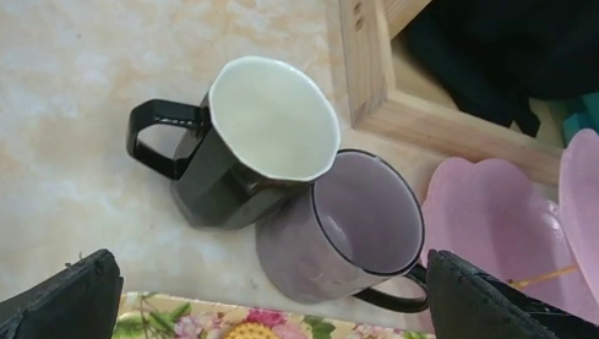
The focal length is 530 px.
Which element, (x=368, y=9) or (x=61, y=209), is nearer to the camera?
(x=61, y=209)

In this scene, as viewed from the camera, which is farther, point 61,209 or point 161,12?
point 161,12

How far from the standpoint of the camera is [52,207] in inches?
12.89

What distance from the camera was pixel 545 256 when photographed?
0.54 metres

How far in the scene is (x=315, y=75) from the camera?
0.51 m

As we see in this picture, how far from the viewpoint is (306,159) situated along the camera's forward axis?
0.30m

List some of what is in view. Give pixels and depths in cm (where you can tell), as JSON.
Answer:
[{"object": "smoky mug", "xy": [331, 239]}, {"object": "black mug", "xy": [233, 164], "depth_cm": 28.3}]

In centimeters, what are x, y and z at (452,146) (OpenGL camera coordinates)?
(15.0, 2.2, -53.4)

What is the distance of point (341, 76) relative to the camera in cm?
53.0

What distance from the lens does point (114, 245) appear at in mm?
337

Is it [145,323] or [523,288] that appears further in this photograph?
[523,288]

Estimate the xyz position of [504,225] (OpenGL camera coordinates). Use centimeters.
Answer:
(20.4, -5.7, -53.8)

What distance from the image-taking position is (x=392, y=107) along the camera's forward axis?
476 millimetres

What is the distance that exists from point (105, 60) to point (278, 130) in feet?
0.58

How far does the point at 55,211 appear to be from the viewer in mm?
327

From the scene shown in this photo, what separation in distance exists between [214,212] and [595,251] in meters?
0.29

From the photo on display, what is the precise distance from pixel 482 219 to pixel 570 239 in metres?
0.15

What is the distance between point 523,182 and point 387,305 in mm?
260
